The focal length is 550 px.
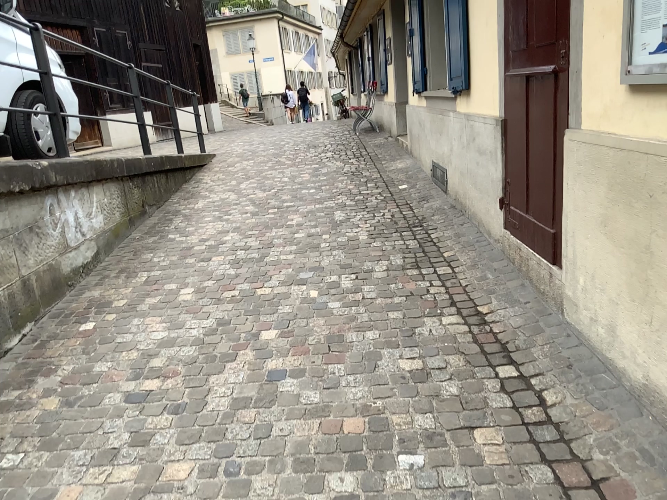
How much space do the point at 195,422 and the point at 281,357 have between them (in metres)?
0.59

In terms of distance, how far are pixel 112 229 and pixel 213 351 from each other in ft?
7.98

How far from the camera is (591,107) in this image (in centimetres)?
222

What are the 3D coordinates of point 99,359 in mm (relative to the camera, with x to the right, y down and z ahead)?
(-1227, 586, 2967)

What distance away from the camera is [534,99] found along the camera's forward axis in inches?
110

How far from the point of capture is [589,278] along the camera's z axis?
238cm

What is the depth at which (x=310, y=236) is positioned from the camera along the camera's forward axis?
4613 millimetres

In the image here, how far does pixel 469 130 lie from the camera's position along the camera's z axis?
159 inches

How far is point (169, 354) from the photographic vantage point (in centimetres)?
294

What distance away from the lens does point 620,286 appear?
213 cm

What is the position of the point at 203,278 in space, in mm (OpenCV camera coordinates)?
(-891, 203, 3957)

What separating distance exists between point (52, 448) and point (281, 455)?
38.4 inches

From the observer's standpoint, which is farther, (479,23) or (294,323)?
(479,23)

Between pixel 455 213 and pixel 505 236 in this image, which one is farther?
pixel 455 213

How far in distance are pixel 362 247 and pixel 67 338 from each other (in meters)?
2.12

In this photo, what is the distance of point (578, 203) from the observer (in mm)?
2410

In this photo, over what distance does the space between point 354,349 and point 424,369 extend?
0.41 meters

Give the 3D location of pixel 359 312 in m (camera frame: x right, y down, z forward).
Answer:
(0.18, 0.36, 3.21)

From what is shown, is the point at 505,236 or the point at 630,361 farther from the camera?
the point at 505,236

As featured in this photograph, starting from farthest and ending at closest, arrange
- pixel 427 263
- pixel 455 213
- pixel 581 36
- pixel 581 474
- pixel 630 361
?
pixel 455 213 → pixel 427 263 → pixel 581 36 → pixel 630 361 → pixel 581 474

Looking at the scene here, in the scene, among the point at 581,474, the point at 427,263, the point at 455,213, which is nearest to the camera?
the point at 581,474

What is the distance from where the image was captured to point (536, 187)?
2.85 metres

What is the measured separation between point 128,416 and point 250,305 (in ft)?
3.83
